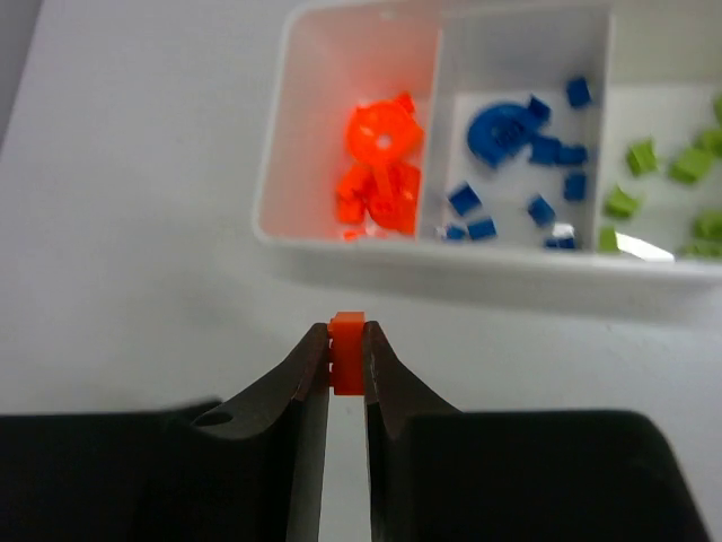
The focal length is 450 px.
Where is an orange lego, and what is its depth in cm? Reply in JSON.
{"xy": [346, 324], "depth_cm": 13.5}
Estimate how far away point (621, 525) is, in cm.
2.9
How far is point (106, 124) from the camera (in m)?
0.44
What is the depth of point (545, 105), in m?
0.27
